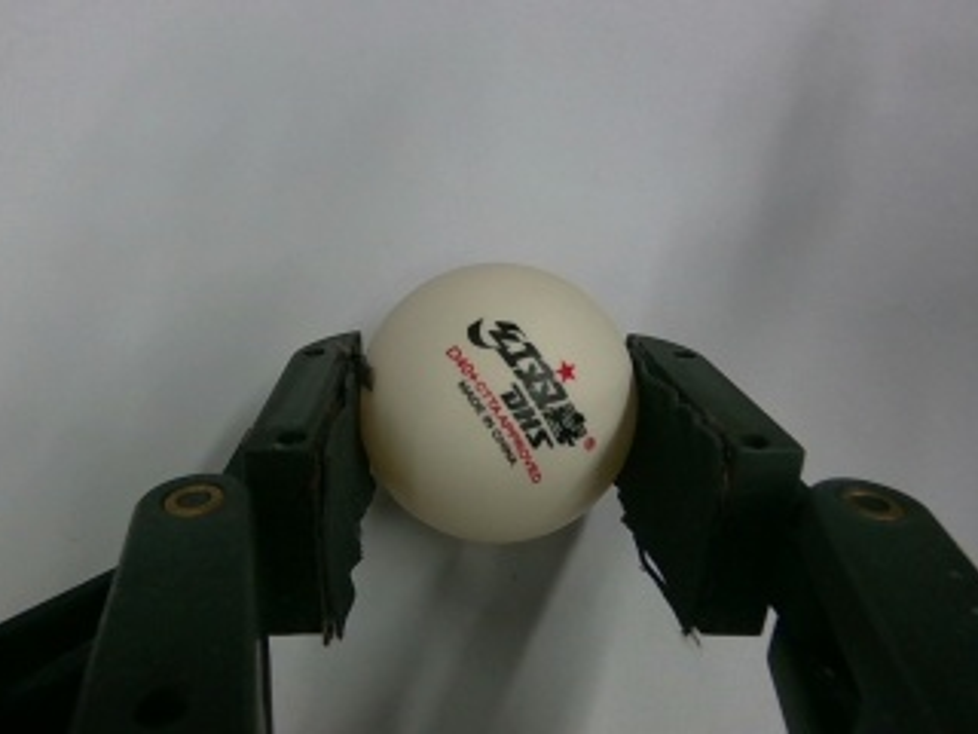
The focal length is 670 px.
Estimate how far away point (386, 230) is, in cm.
13.0
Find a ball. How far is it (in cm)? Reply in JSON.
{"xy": [496, 411], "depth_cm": 6.9}
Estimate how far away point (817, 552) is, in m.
0.06
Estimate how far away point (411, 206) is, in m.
0.13
